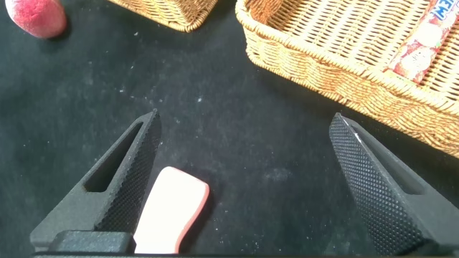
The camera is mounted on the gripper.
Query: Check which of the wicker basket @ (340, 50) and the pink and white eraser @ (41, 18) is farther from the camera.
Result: the pink and white eraser
